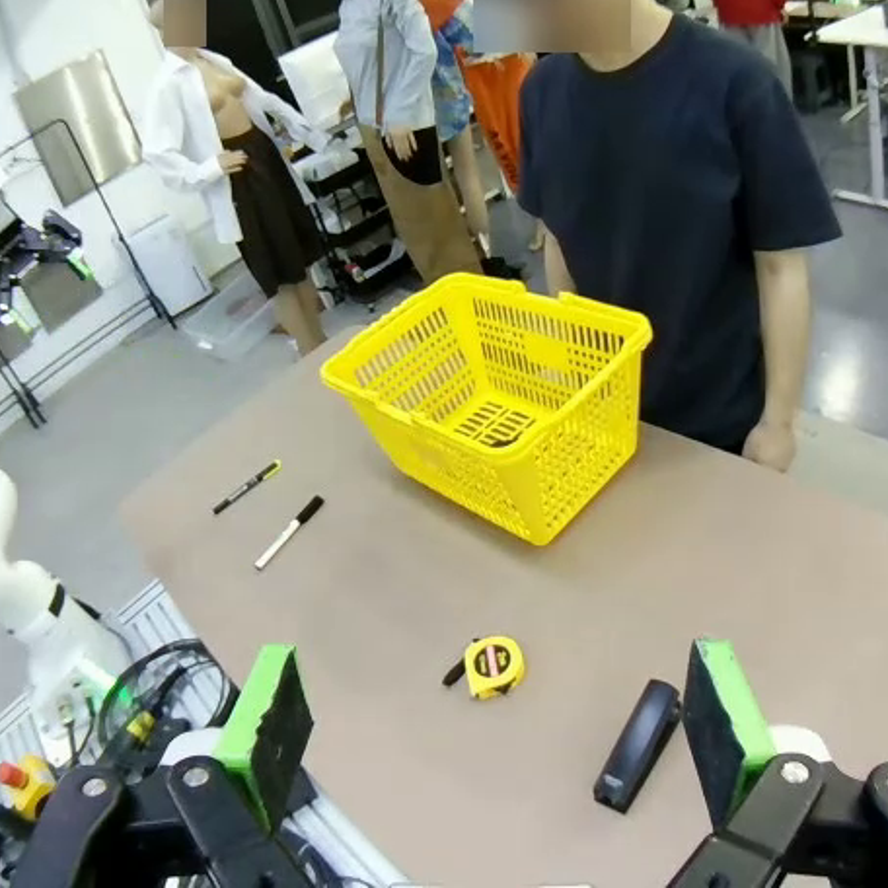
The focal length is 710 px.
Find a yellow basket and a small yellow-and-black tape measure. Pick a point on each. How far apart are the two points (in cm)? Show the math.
Yellow basket: at (495, 390), depth ~ 103.4 cm
Small yellow-and-black tape measure: at (491, 663), depth ~ 68.6 cm
Difference in the image plane ~ 29.6 cm
Depth difference = 103.4 - 68.6 = 34.8 cm
Distance = sqrt(difference in the image plane**2 + depth difference**2) = sqrt(29.6**2 + 34.8**2) = 45.7 cm
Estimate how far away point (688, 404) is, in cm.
100.5
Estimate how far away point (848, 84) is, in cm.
404.0
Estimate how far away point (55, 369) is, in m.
3.906
